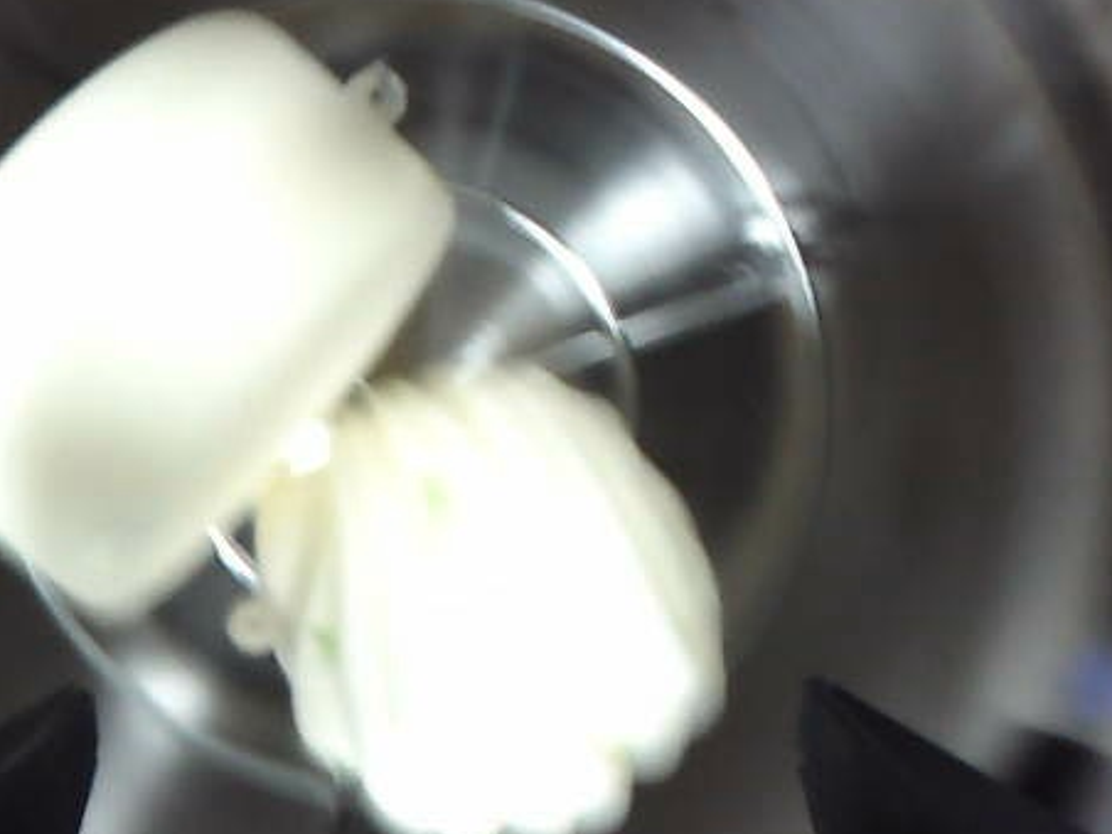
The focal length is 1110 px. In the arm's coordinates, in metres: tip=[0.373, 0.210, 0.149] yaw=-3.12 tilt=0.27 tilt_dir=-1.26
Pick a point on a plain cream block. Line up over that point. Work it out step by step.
Plain cream block: pixel (161, 298)
Where the gripper would land: (468, 653)
Offset right in the image ≈ -0.039 m
Offset up in the image ≈ 0.046 m
Image right, in the arm's axes = (cos(yaw), sin(yaw)) = (cos(-3.12), sin(-3.12)) = (-1.000, -0.022)
Image up, in the arm's axes = (-sin(yaw), cos(yaw)) = (0.022, -1.000)
Move = offset right * image right + offset up * image up = -0.039 * (-1.000, -0.022) + 0.046 * (0.022, -1.000) = (0.040, -0.045) m
Goal = tip + move = (0.373, 0.210) + (0.040, -0.045) = (0.413, 0.165) m
Distance to move = sqrt(0.040^2 + (-0.045)^2) = 0.060 m
Lined up before the move (within 0.02 m)? 0.060 >= 0.02, so no
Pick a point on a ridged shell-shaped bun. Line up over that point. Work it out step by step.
Ridged shell-shaped bun: pixel (490, 608)
Where the gripper would land: (468, 653)
Offset right in the image ≈ 0.002 m
Offset up in the image ≈ 0.006 m
Image right, in the arm's axes = (cos(yaw), sin(yaw)) = (cos(-3.12), sin(-3.12)) = (-1.000, -0.022)
Image up, in the arm's axes = (-sin(yaw), cos(yaw)) = (0.022, -1.000)
Move = offset right * image right + offset up * image up = 0.002 * (-1.000, -0.022) + 0.006 * (0.022, -1.000) = (-0.002, -0.006) m
Goal = tip + move = (0.373, 0.210) + (-0.002, -0.006) = (0.371, 0.204) m
Distance to move = sqrt((-0.002)^2 + (-0.006)^2) = 0.006 m
Lined up before the move (within 0.02 m)? 0.006 < 0.02, so yes
